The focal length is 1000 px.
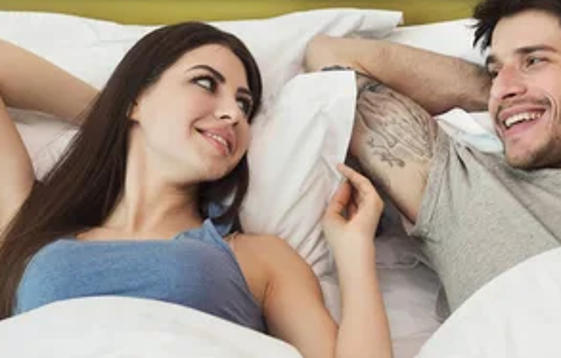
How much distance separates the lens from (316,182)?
158 centimetres

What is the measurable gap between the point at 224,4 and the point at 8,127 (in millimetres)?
458

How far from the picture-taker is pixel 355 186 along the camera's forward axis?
5.17 feet

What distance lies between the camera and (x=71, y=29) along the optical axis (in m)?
1.74

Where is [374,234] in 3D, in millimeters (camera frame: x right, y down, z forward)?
(145, 86, 1531)

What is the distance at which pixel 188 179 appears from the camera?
4.94 feet

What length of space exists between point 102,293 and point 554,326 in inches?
23.7

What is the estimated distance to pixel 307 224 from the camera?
5.16 ft

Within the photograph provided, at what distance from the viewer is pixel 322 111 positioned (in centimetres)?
159

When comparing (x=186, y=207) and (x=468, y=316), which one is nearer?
(x=468, y=316)

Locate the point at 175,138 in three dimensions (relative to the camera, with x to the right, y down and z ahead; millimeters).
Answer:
(-154, -59, 1490)

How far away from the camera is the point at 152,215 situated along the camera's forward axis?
1528 mm

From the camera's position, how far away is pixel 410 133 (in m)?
1.58

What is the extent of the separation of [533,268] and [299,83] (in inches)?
22.3

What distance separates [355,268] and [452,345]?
268mm

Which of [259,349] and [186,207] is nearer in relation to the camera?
[259,349]

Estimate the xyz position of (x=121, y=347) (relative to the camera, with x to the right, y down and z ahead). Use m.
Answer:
(-0.18, 0.19, 1.13)

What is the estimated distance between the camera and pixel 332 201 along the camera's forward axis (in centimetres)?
155

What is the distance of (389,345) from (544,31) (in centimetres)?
57

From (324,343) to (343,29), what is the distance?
1.95ft

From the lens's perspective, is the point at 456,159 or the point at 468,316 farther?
the point at 456,159
